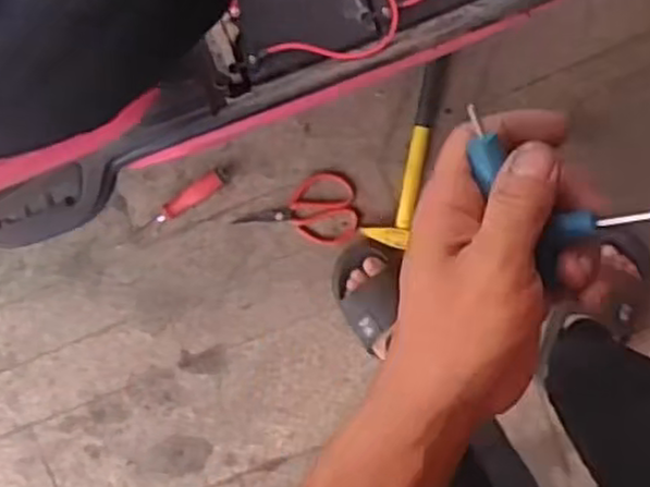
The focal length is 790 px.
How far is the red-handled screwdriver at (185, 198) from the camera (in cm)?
128.6
